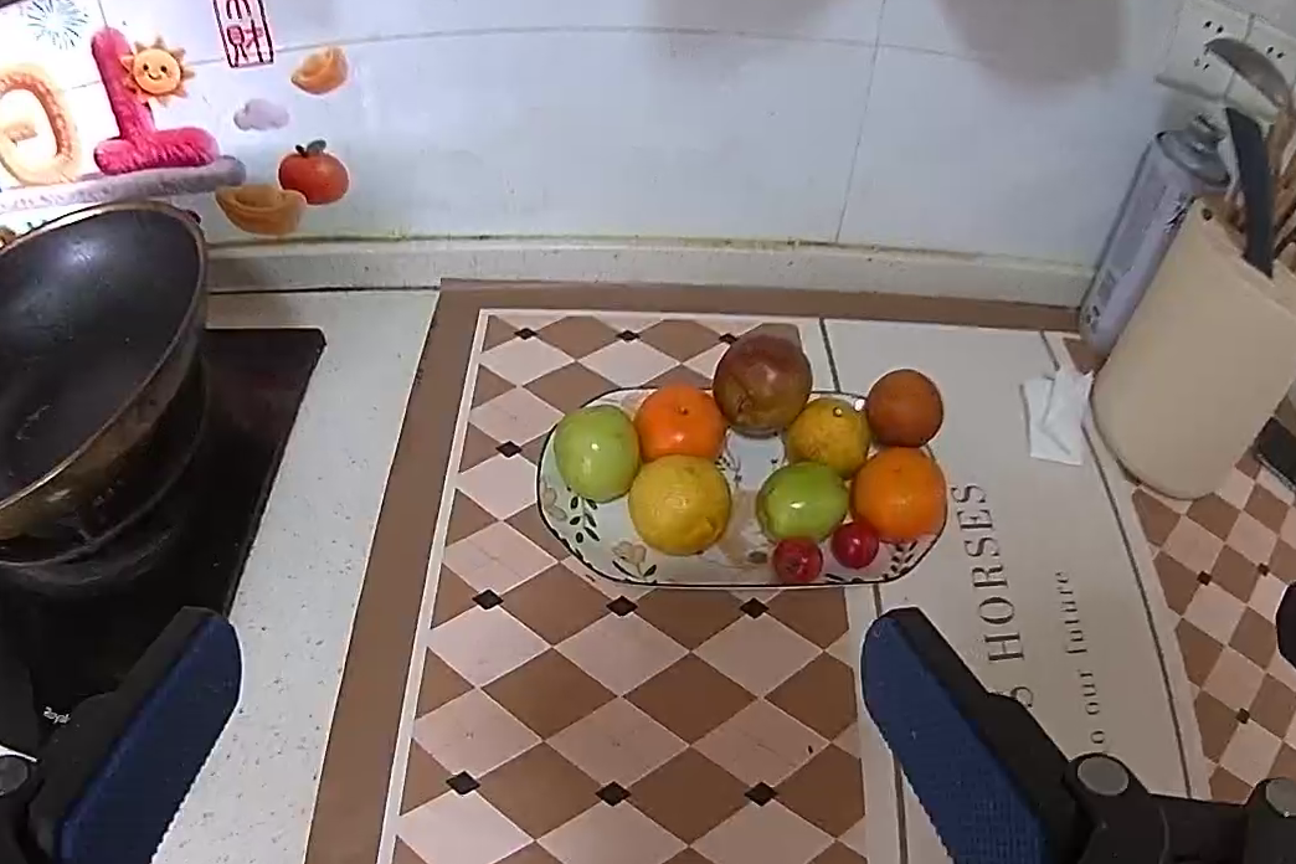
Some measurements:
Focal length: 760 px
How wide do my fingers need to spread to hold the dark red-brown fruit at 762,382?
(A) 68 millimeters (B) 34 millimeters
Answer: A
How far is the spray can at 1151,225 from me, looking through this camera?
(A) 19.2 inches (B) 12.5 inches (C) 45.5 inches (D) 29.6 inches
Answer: A
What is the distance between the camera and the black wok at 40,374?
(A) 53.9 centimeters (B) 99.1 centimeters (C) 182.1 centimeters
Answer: A
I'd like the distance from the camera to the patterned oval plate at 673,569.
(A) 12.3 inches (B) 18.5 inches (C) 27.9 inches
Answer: B
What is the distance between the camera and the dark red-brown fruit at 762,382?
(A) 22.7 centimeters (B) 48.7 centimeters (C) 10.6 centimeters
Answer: B
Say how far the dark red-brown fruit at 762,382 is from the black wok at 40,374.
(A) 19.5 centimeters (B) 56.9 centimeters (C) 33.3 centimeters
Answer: B
